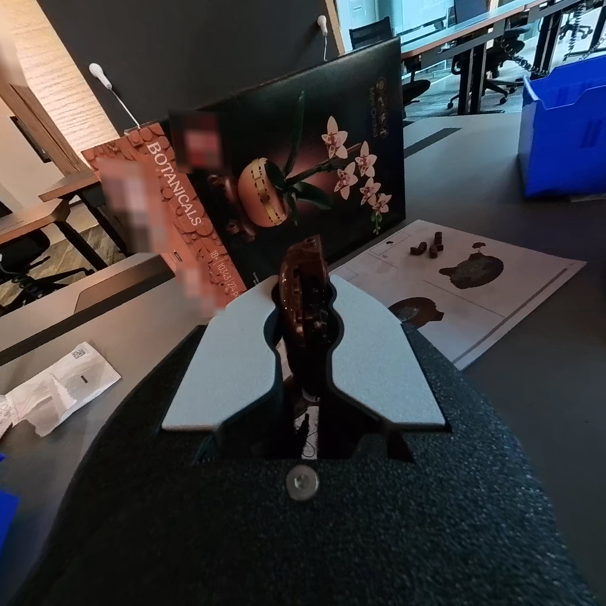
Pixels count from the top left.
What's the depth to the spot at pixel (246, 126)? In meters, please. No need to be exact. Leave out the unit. 0.22
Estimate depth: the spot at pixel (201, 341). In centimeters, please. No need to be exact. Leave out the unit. 9
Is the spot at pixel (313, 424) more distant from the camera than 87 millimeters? Yes
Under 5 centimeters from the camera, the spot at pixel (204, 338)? No
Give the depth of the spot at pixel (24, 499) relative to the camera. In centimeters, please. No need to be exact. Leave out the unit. 21
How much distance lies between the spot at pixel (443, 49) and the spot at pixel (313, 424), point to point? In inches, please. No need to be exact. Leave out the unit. 112
